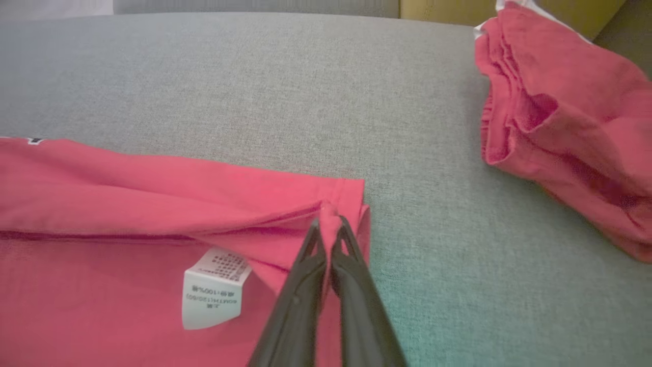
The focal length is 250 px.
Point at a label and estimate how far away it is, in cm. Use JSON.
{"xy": [214, 279], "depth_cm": 10.7}
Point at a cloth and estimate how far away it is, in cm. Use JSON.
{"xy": [114, 218], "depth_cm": 13.0}
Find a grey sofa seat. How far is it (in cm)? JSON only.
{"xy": [306, 93], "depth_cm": 20.6}
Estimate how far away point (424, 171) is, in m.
0.172
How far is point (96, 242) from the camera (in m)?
0.145
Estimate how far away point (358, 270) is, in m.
0.072
